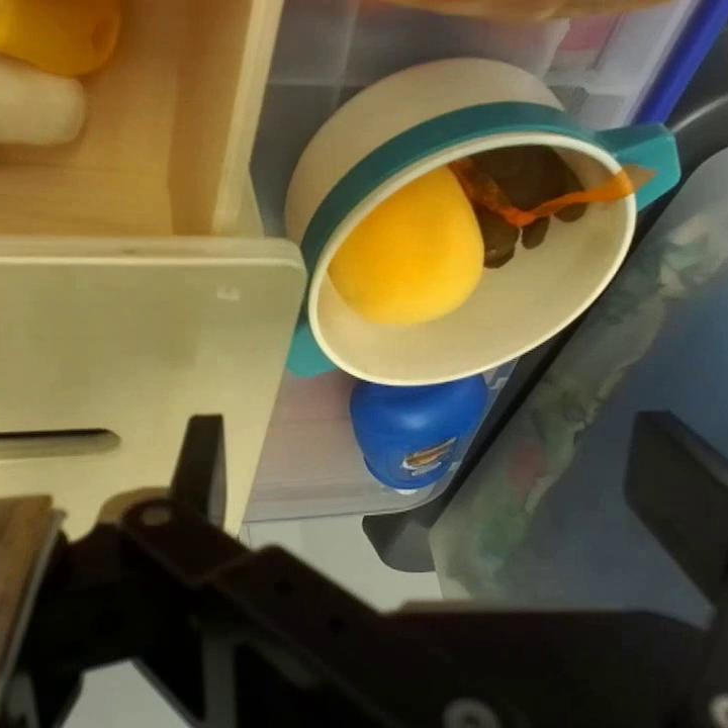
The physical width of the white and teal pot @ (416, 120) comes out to 0.126m.
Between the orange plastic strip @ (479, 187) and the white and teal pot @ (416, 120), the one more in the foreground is the white and teal pot.
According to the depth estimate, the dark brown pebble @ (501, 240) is 0.308m from the camera.
